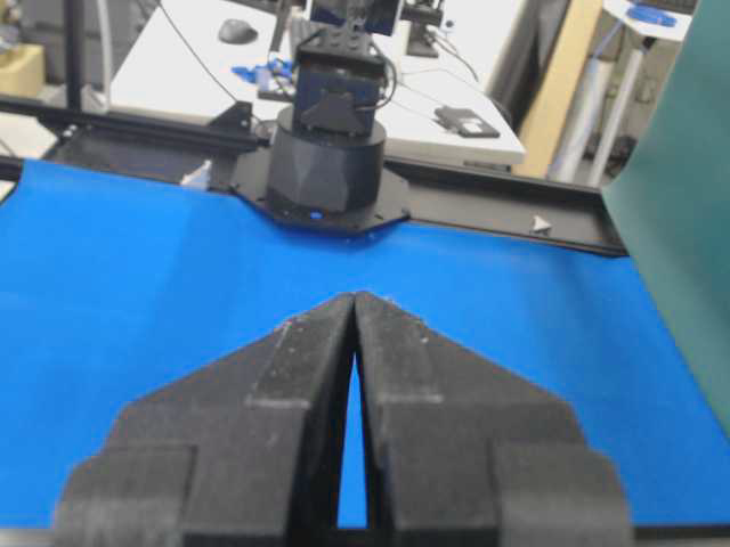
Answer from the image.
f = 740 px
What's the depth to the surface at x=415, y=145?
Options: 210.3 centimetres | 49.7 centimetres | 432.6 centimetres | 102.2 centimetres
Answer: 102.2 centimetres
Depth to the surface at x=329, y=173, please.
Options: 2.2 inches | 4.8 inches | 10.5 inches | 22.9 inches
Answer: 22.9 inches
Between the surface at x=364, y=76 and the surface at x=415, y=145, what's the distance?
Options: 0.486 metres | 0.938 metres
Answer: 0.486 metres
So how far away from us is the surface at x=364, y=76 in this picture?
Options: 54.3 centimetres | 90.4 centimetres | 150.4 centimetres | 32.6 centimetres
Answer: 54.3 centimetres
